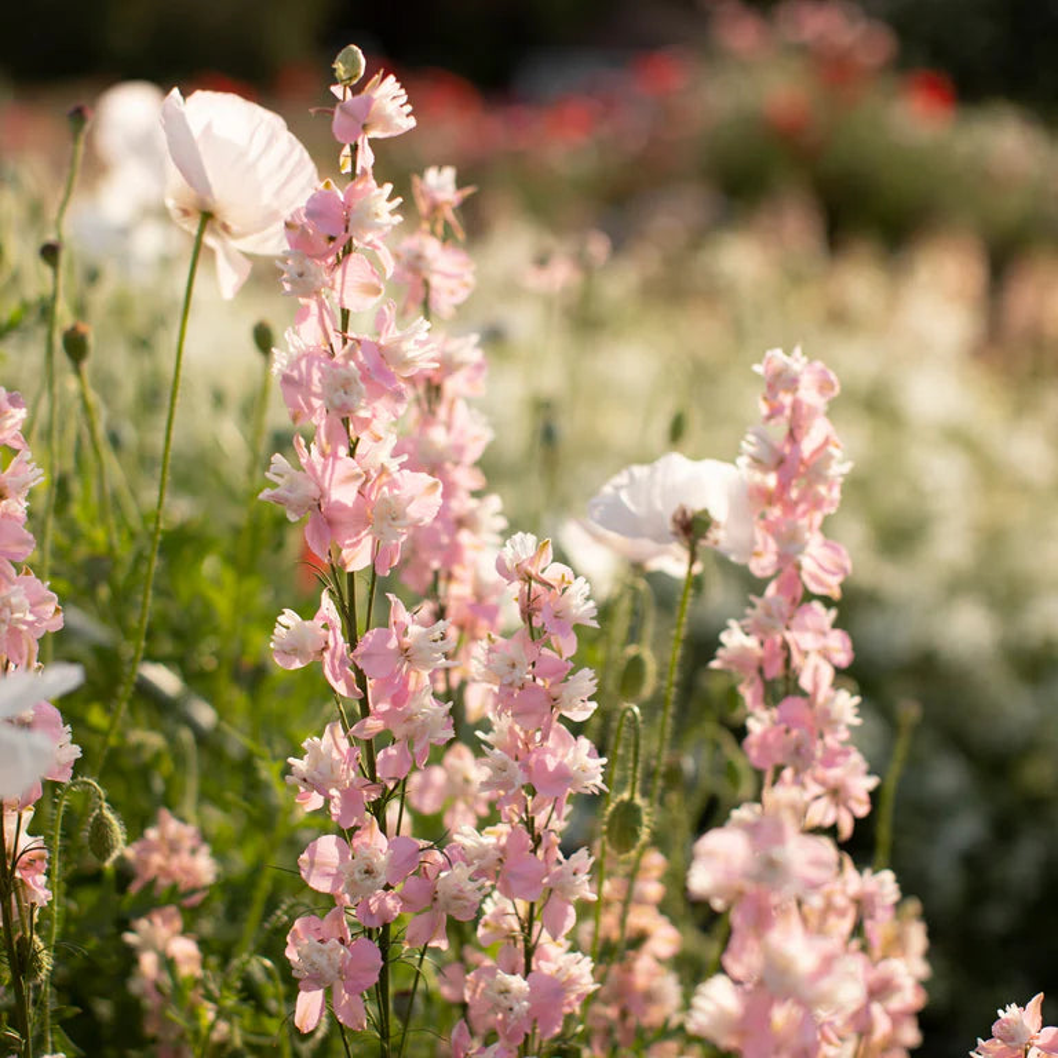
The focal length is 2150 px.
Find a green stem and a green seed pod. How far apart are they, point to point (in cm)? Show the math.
Green stem: at (159, 507), depth ≈ 70.6 cm
Green seed pod: at (105, 834), depth ≈ 69.6 cm
Gap in the image plane ≈ 10.7 cm
Depth gap = 70.6 − 69.6 = 1.0 cm
Distance = √(gap in the image plane² + depth gap²) = √(10.7² + 1.0²) = 10.7 cm
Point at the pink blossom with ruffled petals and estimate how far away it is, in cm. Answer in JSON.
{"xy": [331, 970], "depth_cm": 63.2}
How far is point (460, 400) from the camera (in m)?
0.761
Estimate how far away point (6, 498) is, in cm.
61.2
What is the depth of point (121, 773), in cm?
93.6
